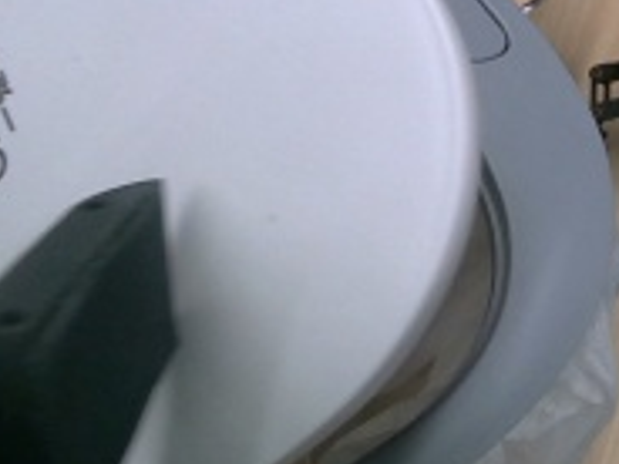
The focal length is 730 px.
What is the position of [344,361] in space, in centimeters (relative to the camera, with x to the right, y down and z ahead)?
(0.4, 1.6, 9.1)

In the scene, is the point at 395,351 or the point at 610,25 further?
the point at 610,25

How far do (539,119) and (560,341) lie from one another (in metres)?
0.053

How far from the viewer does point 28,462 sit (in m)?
0.066

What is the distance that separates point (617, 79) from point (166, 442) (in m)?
0.378

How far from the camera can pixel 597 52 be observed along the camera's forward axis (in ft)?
1.586

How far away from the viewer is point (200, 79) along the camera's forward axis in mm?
106

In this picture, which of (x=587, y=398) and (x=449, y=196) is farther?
(x=587, y=398)

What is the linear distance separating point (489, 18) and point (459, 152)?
109mm

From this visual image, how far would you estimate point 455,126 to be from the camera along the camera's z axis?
86 millimetres

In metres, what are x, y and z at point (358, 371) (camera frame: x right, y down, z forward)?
(0.006, 0.017, 0.090)

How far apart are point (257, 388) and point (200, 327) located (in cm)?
1.2

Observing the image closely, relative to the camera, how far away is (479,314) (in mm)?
149

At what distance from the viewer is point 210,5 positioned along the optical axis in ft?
0.349

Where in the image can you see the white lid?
(109, 79)

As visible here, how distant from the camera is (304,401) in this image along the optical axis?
9.5 cm

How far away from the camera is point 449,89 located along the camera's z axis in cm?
8.7

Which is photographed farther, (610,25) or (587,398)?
(610,25)
